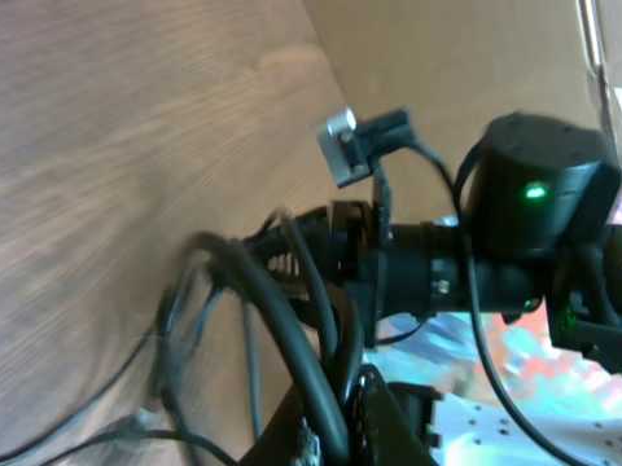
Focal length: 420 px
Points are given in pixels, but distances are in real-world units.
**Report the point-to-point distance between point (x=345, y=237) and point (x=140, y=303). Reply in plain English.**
distance from point (x=345, y=237) to point (x=140, y=303) is roughly 216 millimeters

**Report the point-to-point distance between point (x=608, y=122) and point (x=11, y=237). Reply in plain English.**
distance from point (x=608, y=122) to point (x=11, y=237) is roughly 856 millimeters

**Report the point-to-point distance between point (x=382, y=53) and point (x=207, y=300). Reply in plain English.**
distance from point (x=382, y=53) to point (x=207, y=300) is roughly 586 millimeters

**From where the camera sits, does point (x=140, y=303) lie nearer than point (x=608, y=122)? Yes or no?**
Yes.

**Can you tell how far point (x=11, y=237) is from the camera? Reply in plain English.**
Point (x=11, y=237) appears at a camera distance of 302 millimeters.

